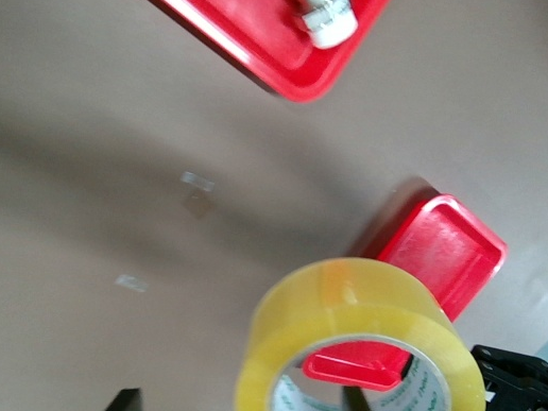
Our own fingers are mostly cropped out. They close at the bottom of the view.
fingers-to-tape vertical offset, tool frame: up: 2.7 centimetres
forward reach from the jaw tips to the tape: 6.6 centimetres
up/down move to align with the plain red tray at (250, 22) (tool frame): up: 24.0 centimetres
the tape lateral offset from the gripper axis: right: 4.8 centimetres
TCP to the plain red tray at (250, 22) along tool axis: 21.6 centimetres
